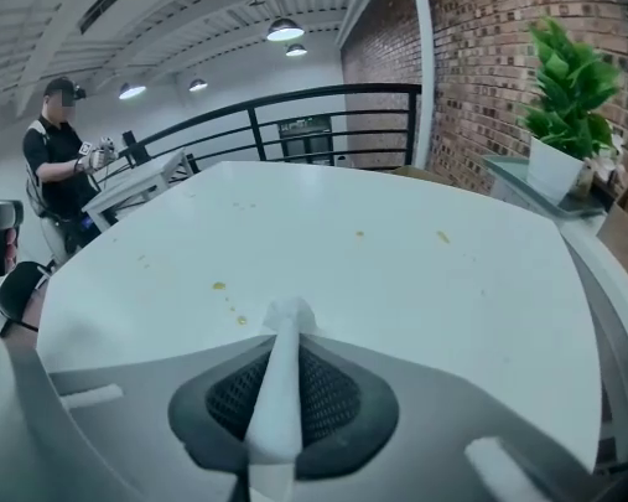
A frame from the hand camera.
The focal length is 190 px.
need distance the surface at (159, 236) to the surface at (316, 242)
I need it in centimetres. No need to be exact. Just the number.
25
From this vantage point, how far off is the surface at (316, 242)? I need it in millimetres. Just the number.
194
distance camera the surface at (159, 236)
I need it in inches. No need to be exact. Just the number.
9
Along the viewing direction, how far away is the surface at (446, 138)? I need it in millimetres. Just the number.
1149
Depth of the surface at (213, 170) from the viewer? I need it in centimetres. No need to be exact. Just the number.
46
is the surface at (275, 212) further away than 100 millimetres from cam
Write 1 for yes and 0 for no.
1
